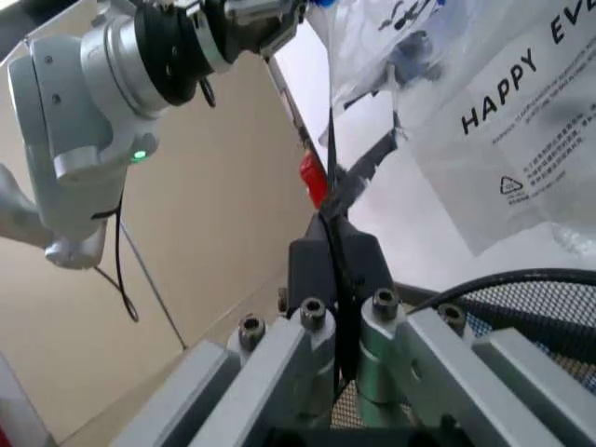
[INFO] depth of the spot at pixel x=197, y=173 (meters): 2.0
[INFO] distance camera to the spot at pixel x=60, y=65 (meters): 0.3
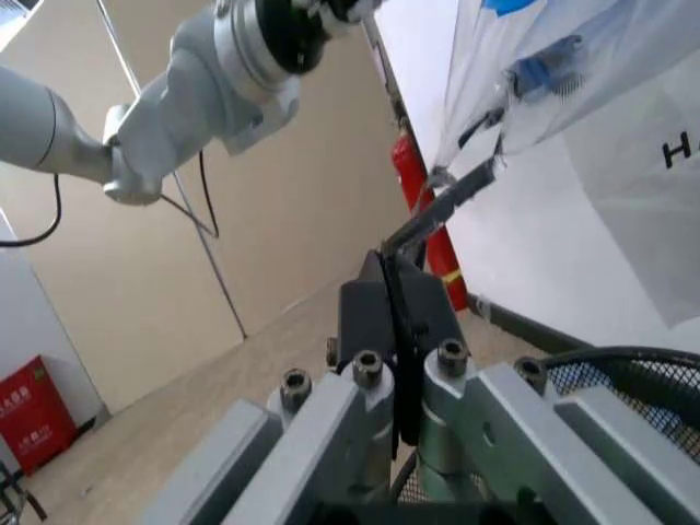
[INFO] depth of the spot at pixel x=104, y=102 (meters): 1.9
[INFO] distance camera to the spot at pixel x=35, y=185 (meters): 2.0
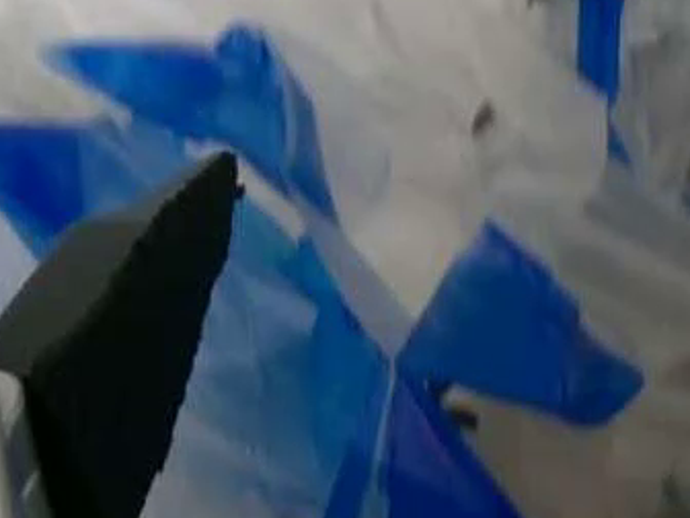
[INFO] depth of the spot at pixel x=633, y=161 (meters): 0.6
[INFO] distance camera to the spot at pixel x=487, y=1 (meters): 0.6
